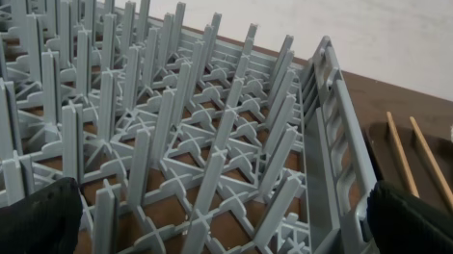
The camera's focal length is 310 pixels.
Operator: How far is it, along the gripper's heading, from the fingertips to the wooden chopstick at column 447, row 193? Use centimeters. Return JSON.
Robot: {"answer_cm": 20.2}
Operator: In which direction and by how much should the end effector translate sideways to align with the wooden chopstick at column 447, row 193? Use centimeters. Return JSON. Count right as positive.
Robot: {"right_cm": 26.2}
